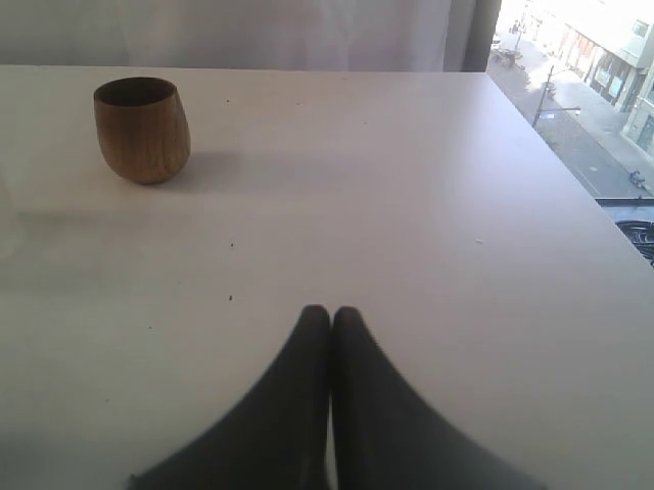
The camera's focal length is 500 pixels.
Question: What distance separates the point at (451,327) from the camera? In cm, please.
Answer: Its depth is about 33.4 cm.

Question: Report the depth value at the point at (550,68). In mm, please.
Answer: Approximately 2091 mm.

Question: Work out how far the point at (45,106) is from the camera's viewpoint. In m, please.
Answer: Its depth is about 0.596 m.

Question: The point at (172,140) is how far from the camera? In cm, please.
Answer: 44.3 cm from the camera.

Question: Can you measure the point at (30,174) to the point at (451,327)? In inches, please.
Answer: Roughly 15.8 in in a straight line.

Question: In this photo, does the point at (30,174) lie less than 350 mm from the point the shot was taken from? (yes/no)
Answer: no

